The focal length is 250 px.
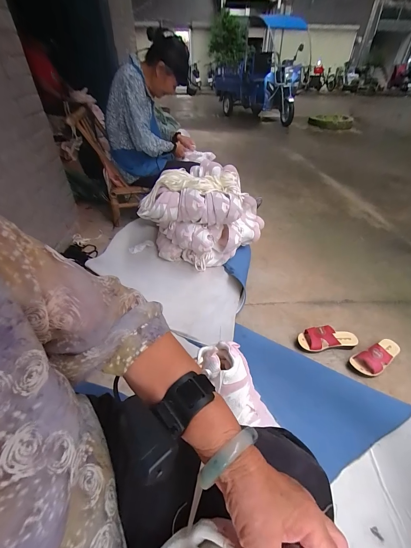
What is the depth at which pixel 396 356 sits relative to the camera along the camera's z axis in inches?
36.86

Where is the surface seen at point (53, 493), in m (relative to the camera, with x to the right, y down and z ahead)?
(-0.107, 0.154, 0.176)

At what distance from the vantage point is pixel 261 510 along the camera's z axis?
18.7cm

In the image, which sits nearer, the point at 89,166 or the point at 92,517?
the point at 92,517

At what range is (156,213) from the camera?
111.2 cm

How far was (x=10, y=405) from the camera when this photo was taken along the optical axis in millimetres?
165

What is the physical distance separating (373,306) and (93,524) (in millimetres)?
1274

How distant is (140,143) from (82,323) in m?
1.212

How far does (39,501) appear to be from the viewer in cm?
16.7

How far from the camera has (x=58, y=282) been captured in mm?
217

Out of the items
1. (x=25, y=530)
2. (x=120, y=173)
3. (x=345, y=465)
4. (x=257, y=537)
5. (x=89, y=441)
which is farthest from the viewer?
(x=120, y=173)

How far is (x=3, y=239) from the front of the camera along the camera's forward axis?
182 mm

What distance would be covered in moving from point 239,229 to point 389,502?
102.6 cm

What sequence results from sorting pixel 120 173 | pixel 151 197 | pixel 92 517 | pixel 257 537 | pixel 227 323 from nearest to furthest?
pixel 257 537, pixel 92 517, pixel 227 323, pixel 151 197, pixel 120 173

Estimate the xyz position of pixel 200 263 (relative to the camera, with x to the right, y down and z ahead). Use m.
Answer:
(-0.022, -0.050, 1.220)

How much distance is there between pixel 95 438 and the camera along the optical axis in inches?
11.37

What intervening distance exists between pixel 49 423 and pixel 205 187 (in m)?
1.028

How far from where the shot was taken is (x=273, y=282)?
120.8 centimetres

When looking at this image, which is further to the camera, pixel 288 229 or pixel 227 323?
pixel 288 229

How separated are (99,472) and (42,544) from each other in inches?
4.11

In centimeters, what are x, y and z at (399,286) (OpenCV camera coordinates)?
(106.0, 7.0, 137.5)

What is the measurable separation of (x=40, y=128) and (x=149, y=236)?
0.704 m
